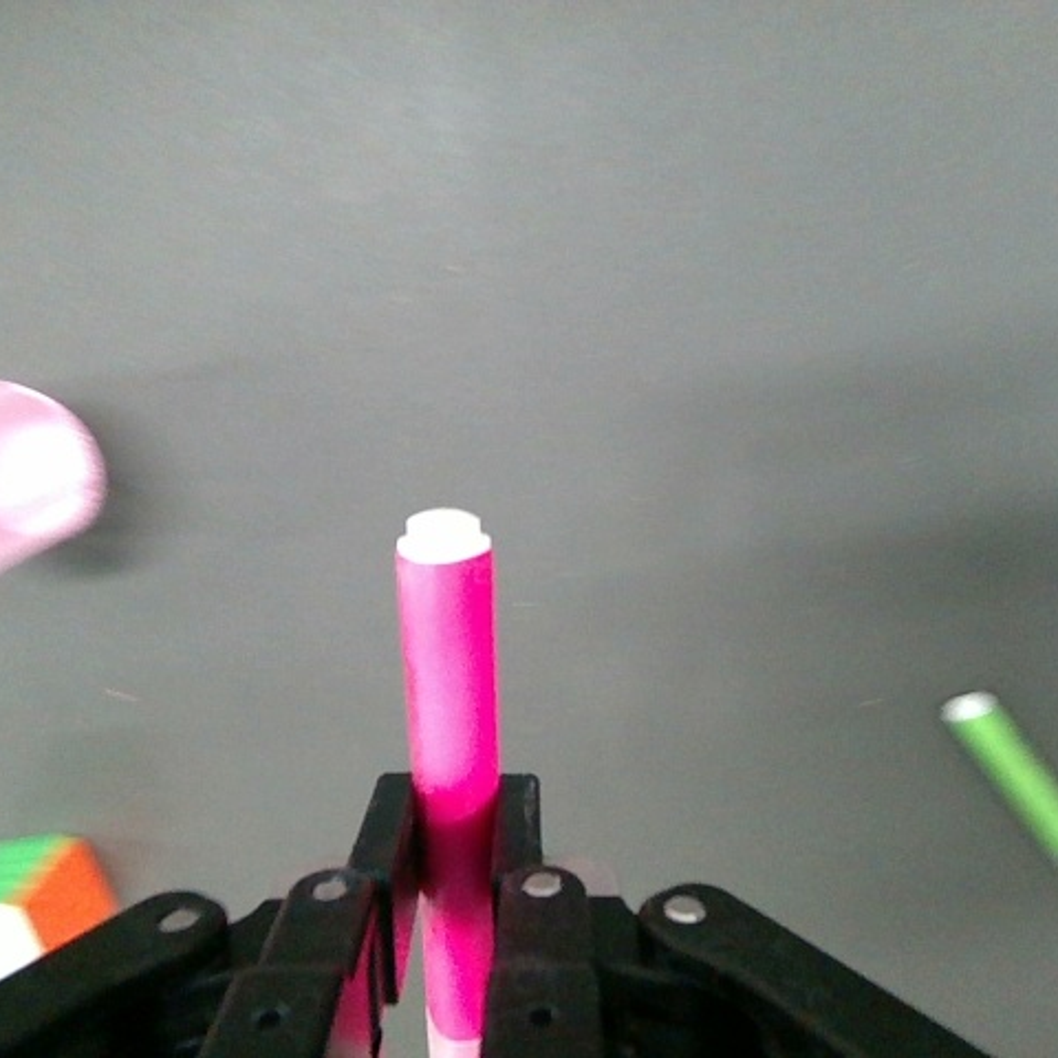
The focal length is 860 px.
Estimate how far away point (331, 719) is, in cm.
46.3
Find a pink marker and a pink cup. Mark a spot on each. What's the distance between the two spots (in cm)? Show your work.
Pink marker: at (446, 552), depth ≈ 12.7 cm
Pink cup: at (9, 463), depth ≈ 38.3 cm
Gap in the image plane ≈ 22.1 cm
Depth gap = 38.3 - 12.7 = 25.6 cm
Straight-line distance = sqrt(gap in the image plane^2 + depth gap^2) = sqrt(22.1^2 + 25.6^2) = 33.8 cm
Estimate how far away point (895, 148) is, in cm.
33.4
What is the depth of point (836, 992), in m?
0.094
